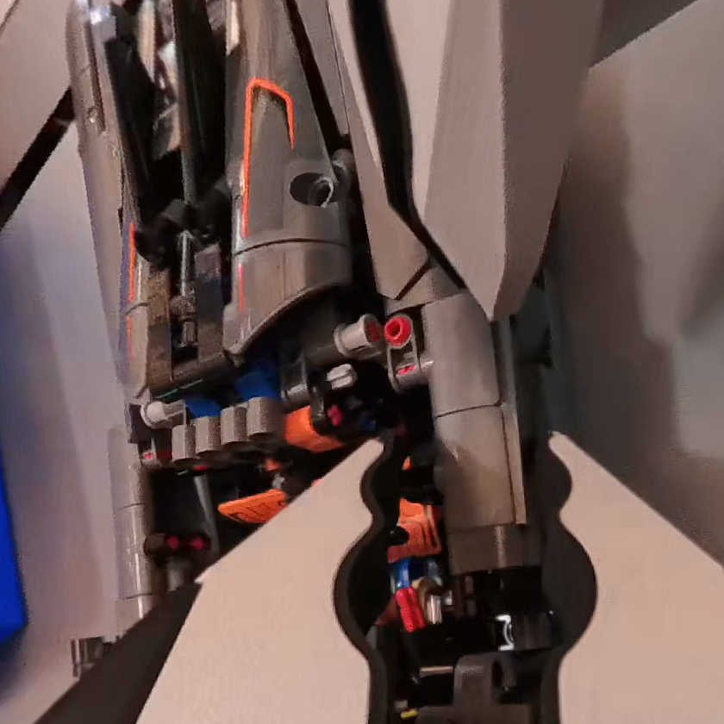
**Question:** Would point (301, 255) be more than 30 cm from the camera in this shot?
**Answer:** no

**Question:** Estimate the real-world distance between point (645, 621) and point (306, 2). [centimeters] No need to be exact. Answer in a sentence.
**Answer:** Point (306, 2) lies at a distance from point (645, 621) of about 15 cm.

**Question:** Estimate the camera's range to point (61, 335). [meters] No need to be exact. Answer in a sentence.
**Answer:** Looking through the camera, point (61, 335) is about 0.34 m away.

